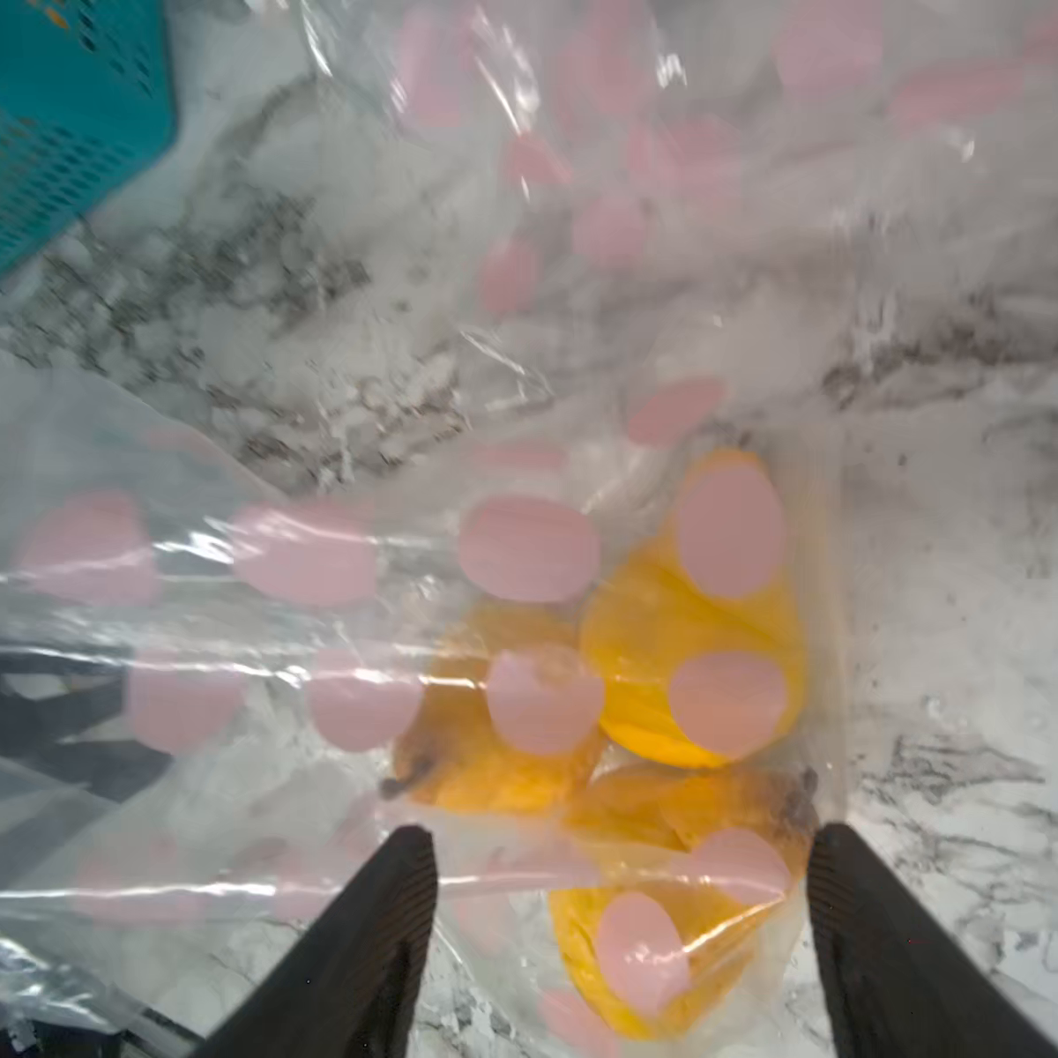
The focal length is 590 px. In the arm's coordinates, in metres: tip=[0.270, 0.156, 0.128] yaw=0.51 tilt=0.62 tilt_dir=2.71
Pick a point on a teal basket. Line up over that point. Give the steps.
Teal basket: at (15, 115)
Where the gripper would land: (744, 692)
Error right in the picture ≈ -0.312 m
Error up in the picture ≈ 0.226 m
Picture right, in the arm's axes = (cos(yaw), sin(yaw)) = (cos(0.51), sin(0.51)) = (0.873, 0.488)
Picture up, in the arm's axes = (-sin(yaw), cos(yaw)) = (-0.488, 0.873)
Move = error right × picture right + error up × picture up = -0.312 × (0.873, 0.488) + 0.226 × (-0.488, 0.873) = (-0.383, 0.045) m
Goal = tip + move = (0.270, 0.156) + (-0.383, 0.045) = (-0.113, 0.201) m
Distance to move = √((-0.383)² + 0.045²) = 0.386 m
Already lined up (within 0.02 m)? 0.386 ≥ 0.02, so no
